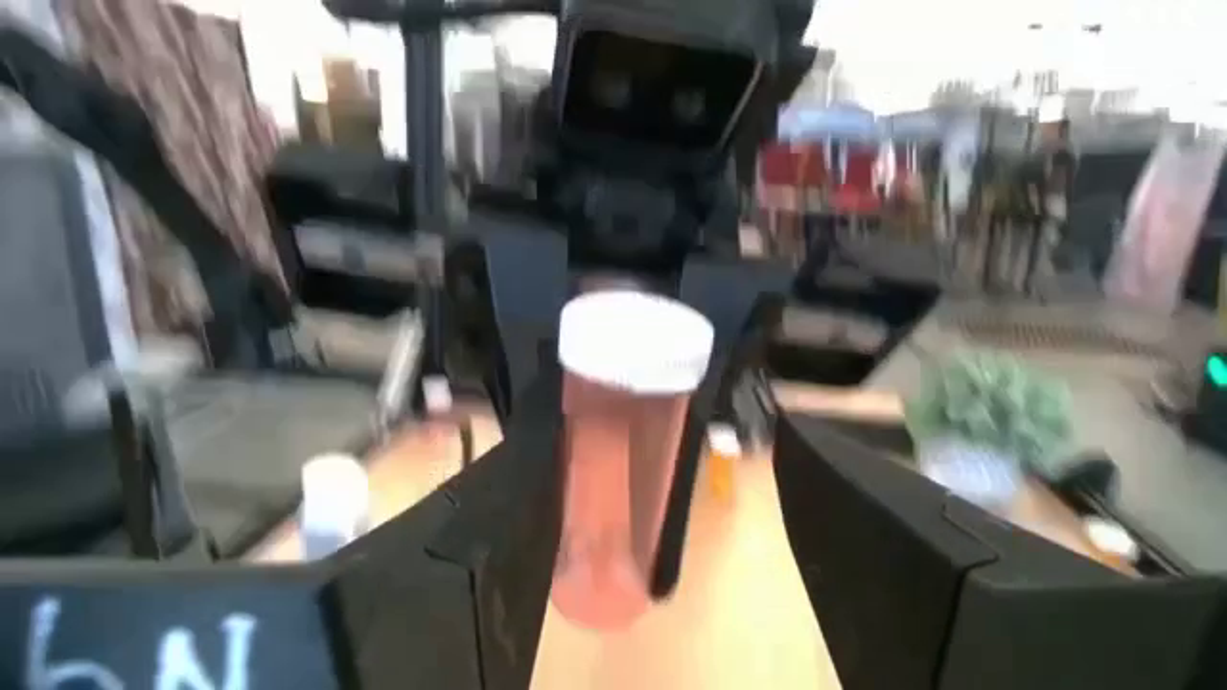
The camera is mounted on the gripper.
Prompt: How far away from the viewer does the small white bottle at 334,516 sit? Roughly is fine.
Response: I'd estimate 43 cm.

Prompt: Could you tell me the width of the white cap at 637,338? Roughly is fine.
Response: I'd put it at 3 cm.

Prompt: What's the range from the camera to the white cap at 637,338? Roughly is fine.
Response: Looks like 10 cm.

